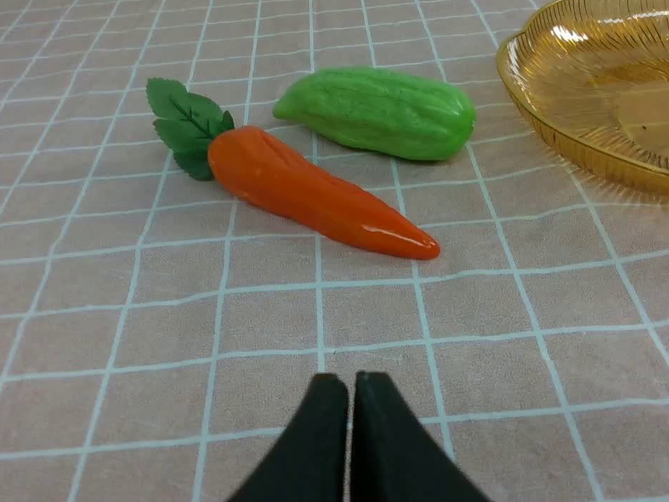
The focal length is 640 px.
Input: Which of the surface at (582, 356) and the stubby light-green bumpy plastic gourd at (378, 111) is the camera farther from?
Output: The stubby light-green bumpy plastic gourd at (378, 111)
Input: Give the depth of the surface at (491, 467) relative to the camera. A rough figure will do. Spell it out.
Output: Twenty-three centimetres
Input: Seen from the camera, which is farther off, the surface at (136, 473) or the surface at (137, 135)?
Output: The surface at (137, 135)
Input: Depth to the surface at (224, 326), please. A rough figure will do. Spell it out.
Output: Thirty centimetres
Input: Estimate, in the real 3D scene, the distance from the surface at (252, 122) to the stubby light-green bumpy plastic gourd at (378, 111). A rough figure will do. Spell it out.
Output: Eleven centimetres
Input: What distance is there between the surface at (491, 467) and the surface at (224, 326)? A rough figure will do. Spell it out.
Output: Thirteen centimetres
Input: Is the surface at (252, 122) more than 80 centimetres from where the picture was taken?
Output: Nope
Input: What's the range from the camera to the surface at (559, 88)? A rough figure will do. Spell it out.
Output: Forty-one centimetres
